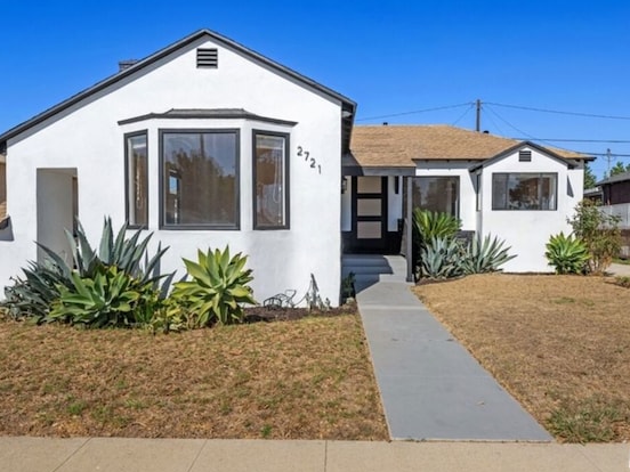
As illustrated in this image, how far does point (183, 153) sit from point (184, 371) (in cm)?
448

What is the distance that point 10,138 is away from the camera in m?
9.52

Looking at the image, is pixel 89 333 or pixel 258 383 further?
pixel 89 333

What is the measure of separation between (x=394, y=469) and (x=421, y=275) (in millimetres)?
10260

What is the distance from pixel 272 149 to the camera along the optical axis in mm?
8901

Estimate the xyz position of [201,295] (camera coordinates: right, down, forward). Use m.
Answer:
(-1.78, 0.94, 7.48)

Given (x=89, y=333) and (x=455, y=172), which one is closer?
(x=89, y=333)

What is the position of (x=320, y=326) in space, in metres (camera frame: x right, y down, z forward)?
(0.08, 1.45, 7.62)

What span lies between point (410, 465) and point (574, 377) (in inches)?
111

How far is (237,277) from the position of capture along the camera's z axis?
755 centimetres

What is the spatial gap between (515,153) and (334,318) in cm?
985

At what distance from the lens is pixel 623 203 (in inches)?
1063

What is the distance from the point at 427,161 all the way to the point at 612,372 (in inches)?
451

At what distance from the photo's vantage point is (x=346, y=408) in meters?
4.44

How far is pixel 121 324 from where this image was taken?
7.52m

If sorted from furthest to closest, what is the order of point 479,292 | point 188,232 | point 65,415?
1. point 479,292
2. point 188,232
3. point 65,415

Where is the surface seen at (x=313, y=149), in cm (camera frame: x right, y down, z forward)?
(-3, -164, 906)

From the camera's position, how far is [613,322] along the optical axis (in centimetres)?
800

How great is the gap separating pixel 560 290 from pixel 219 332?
8452mm

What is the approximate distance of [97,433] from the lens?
400cm

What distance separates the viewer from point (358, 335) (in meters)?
7.14

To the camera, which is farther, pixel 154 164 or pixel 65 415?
pixel 154 164

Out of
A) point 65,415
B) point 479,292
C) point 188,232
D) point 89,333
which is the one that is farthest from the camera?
point 479,292
